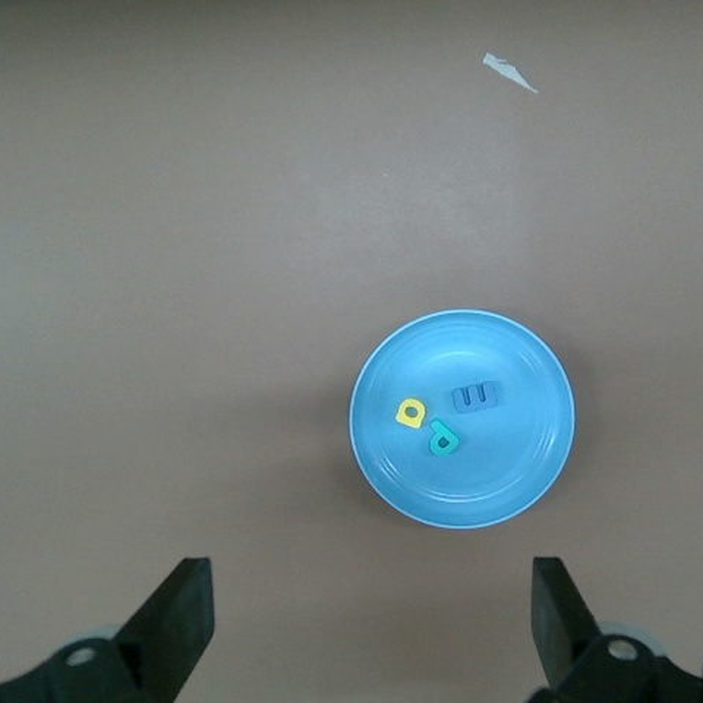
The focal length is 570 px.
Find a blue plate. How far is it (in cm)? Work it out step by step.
Pixel: (460, 413)
Edges: (350, 419), (573, 419)
Apparent size = 573 − 350 = 223 px
Physical size ≈ 19.5 cm
Depth = focal length × physical size / apparent size = 570 × 19.5 / 223 = 49.8 cm
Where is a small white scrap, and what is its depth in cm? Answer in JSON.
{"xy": [494, 62], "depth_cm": 48.2}
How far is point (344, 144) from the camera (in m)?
0.492
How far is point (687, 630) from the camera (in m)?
0.544
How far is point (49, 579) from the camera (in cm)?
54.5
